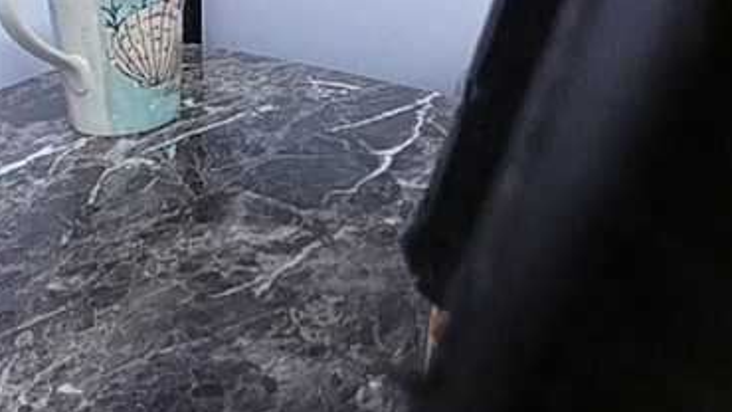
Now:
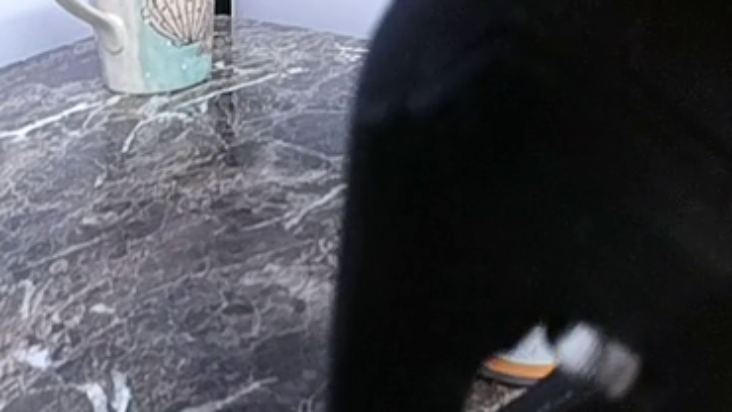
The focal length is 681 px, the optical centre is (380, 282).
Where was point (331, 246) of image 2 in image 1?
[302, 316]
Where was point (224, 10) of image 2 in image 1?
[194, 39]
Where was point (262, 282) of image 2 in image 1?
[232, 358]
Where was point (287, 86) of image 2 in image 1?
[257, 126]
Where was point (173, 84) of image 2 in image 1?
[140, 125]
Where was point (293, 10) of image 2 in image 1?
[265, 37]
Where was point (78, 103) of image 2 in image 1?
[43, 147]
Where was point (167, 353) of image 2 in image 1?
out of view
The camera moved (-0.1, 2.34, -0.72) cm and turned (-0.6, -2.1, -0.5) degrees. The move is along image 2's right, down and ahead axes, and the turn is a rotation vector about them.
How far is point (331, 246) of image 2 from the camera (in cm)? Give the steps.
Match in image 1: (302, 316)
Lens distortion: small
With the camera's turn undone = (302, 316) rotated by (0.6, 2.1, 0.5) degrees = (327, 308)
Parallax in y = 308 - 246 = 62 px
Pixels from centre = 308 - 282 = 26 px
Depth = (focal length * move down - pixels from centre * move ahead) / parallax = (681 * 2.34 - 26 * (-0.72)) / 62 = (1593.54 - (-18.72)) / 62 = 1612.26 / 62 = 26.0 cm
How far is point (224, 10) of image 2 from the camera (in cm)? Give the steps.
Match in image 1: (194, 39)
Lens distortion: too large to triangulate
Depth ~ 66.4 cm
